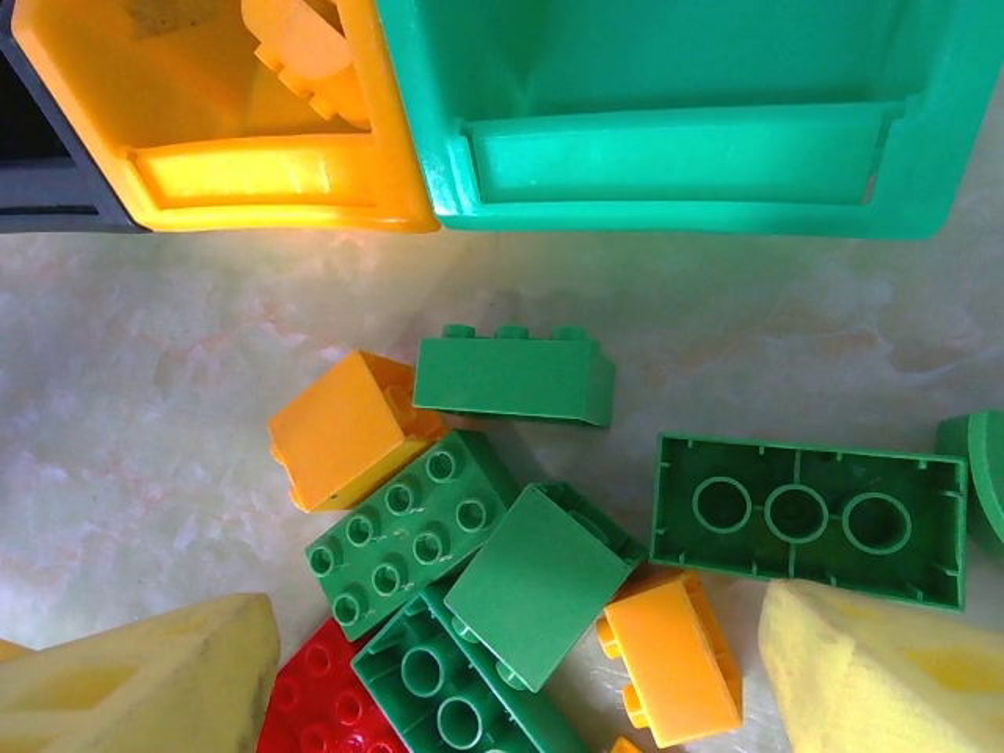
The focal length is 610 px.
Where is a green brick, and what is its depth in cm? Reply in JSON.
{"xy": [535, 585], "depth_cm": 14.6}
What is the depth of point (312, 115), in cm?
23.0
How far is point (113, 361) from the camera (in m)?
0.259
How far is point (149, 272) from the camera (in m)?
0.258
